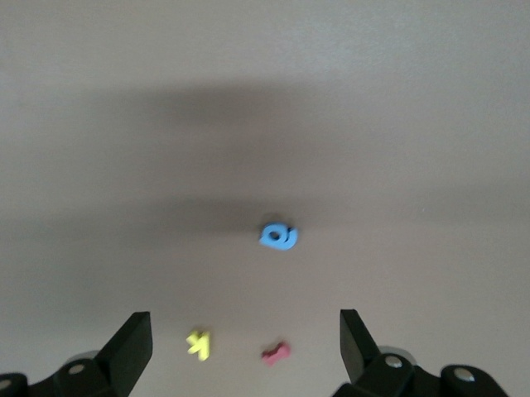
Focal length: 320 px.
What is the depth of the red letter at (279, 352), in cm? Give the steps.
True span ~ 3.4 cm
Opposite edges: (264, 361), (289, 347)
Span in pixels = sqrt((289 - 264)**2 + (361 - 347)**2) = 29 px
Depth = focal length * true span / span in pixels = 320 * 3.4 / 29 = 37.5 cm
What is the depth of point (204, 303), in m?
0.346
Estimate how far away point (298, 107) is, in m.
0.269
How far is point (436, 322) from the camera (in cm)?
34.3
